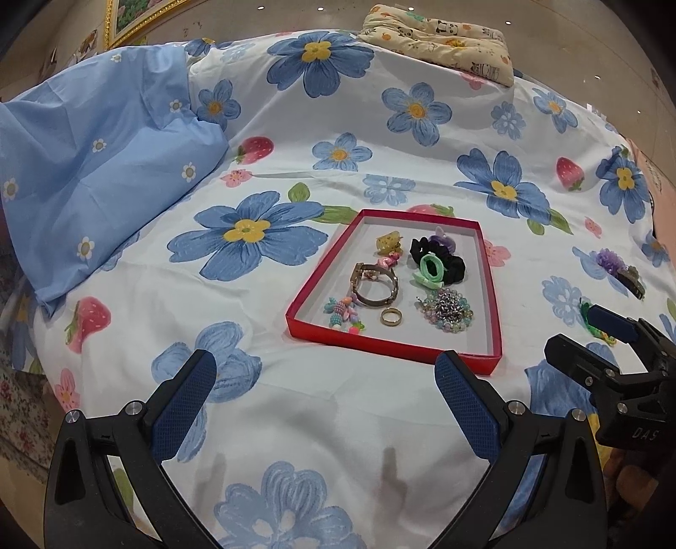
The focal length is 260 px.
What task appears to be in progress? Sorting or collecting small accessories
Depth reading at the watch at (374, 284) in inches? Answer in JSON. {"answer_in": 12.7}
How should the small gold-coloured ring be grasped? Close the jaws gently around its band so that it does not slip or bend.
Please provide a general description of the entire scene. A shallow box with a red rim and a pale interior rests on white fabric printed with blue flowers and strawberries, and it holds several small accessories. Dark gripper jaws with blue pads extend into the foreground, and further small items lie on the fabric to the right. A folded cream patterned cloth and a light blue fabric appear towards the back and left.
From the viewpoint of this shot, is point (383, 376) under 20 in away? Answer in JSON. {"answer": true}
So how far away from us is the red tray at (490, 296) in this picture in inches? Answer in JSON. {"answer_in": 10.0}
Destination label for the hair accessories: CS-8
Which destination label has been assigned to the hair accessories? CS-8
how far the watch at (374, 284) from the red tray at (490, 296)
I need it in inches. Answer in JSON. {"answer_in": 5.7}
